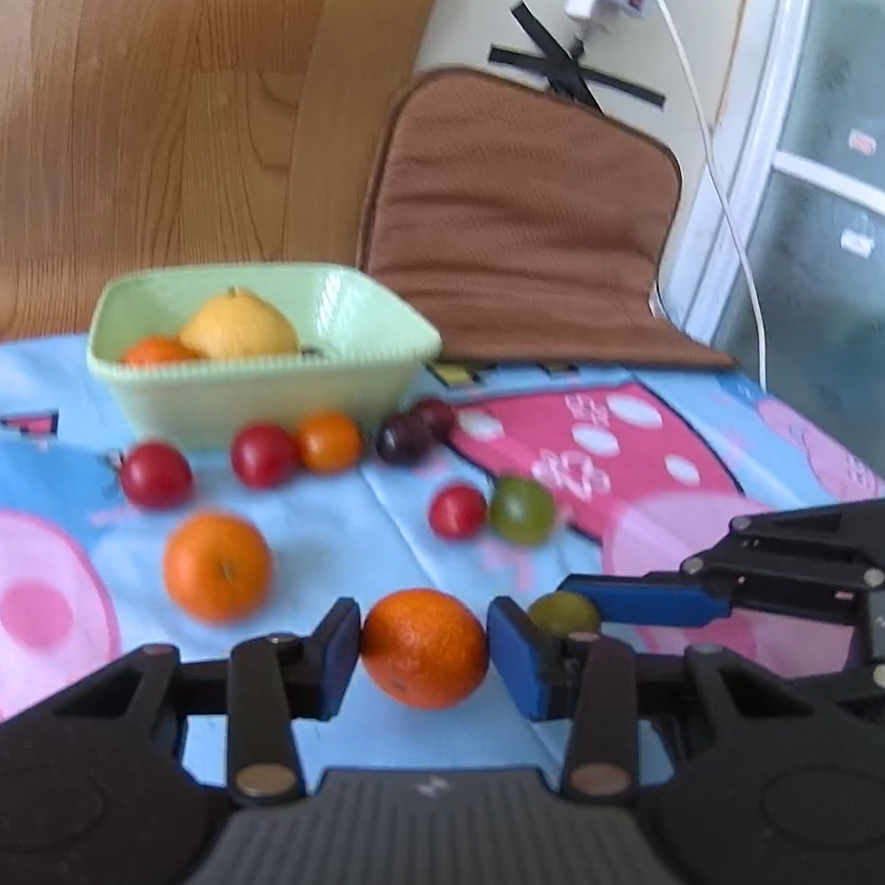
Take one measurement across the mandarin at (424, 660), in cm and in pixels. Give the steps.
Real size ≈ 3.2 cm
Endpoints: (424, 589), (424, 710)
Apparent size = 710 − 589 = 121 px
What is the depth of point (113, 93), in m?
0.282
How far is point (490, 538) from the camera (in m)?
0.238
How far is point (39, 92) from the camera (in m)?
0.251
